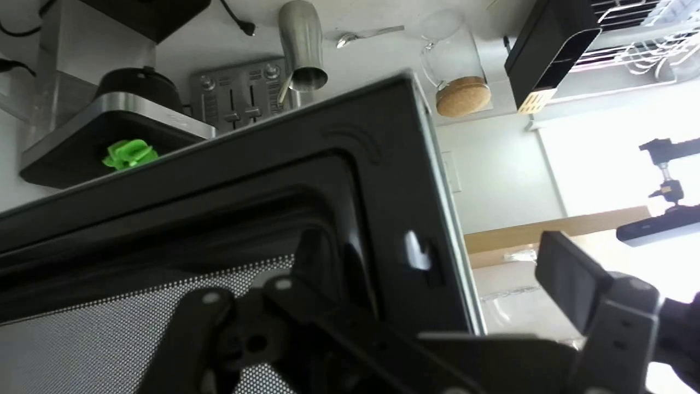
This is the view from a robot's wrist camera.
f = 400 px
Given the point at 486,48 and the point at 668,227, the farther one from the lens is the point at 486,48.
The camera is separated from the dish rack at 645,36 by 83.3cm.
Of the point at 657,203 and the point at 240,48, the shallower in depth is the point at 657,203.
The toaster at 240,90 appears at a camera distance of 89.4cm.
The straight-line distance between the toaster at 240,90 and the dish rack at 645,36 is 86.3cm.
The z-distance from the camera to the point at 12,88 is 76.3cm.
Between the point at 668,227 and the point at 240,48, the distance is 86.4cm.
The real-world distance between the point at 542,178 and the point at 657,203 is approximately 38.8cm.
